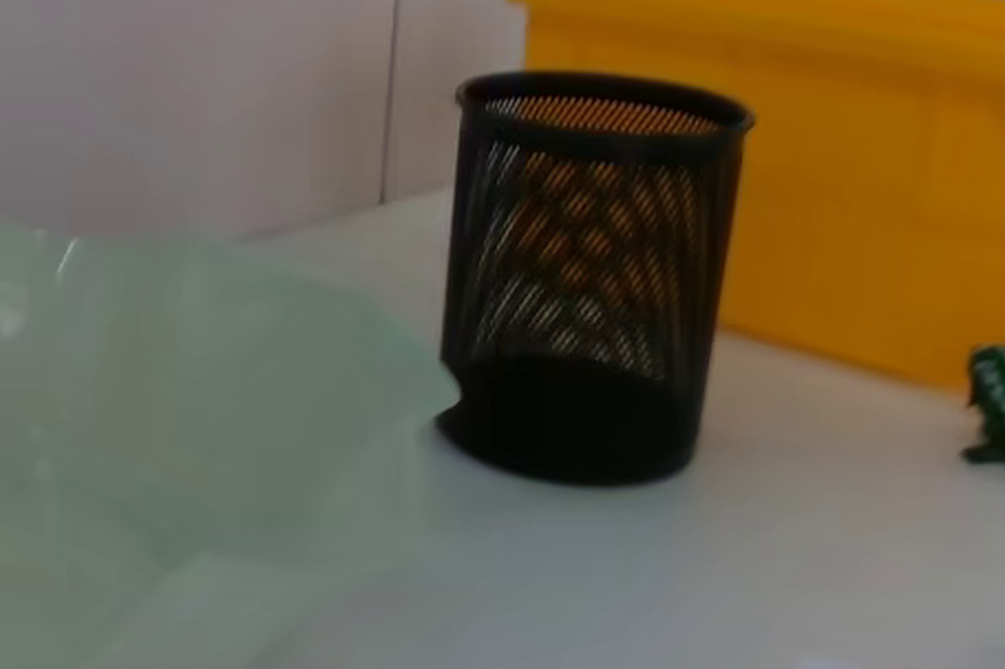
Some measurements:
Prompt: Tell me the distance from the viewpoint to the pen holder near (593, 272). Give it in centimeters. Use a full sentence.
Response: The estimated depth of the pen holder near (593, 272) from the camera is 36.0 cm.

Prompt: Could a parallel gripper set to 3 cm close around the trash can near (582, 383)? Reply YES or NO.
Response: NO

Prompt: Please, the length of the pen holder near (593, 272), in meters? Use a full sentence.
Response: The true length of the pen holder near (593, 272), not its pixel size, is 0.129 m.

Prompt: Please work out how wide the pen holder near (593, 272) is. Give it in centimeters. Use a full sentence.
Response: The true width of the pen holder near (593, 272) is 7.6 cm.

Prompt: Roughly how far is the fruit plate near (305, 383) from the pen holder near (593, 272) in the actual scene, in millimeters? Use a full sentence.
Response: Measured point to point, the fruit plate near (305, 383) and the pen holder near (593, 272) are 83 mm apart.

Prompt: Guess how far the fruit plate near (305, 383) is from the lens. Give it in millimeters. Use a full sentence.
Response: Relative to the camera, the fruit plate near (305, 383) sits at a depth of 363 mm.

